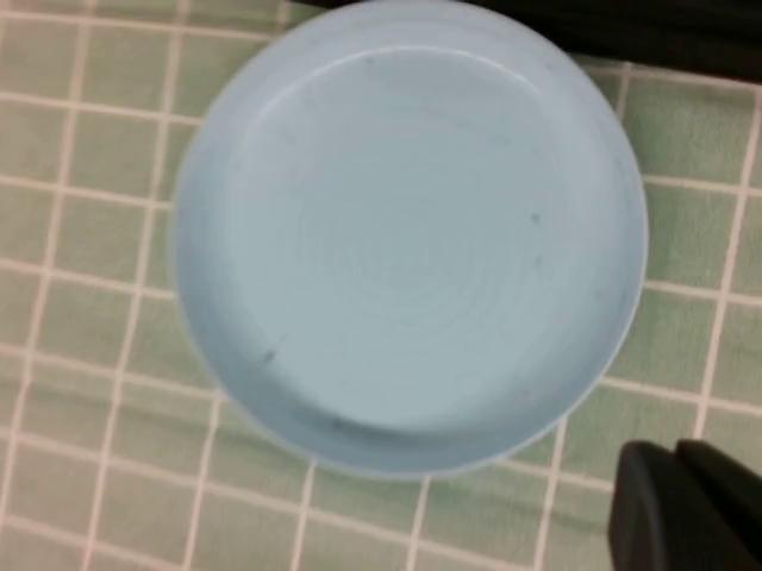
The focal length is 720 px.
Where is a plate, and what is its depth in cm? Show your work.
Location: (411, 228)
Edges: (176, 272), (643, 199)
Span in the image = sqrt((643 - 176)**2 + (272 - 199)**2) = 473 px
Actual span ~ 21.2 cm
Distance from the camera = focal length * actual span / span in the image = 720 * 21.2 / 473 = 32.3 cm
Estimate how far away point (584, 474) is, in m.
0.308
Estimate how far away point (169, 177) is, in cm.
35.2
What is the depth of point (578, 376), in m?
0.300
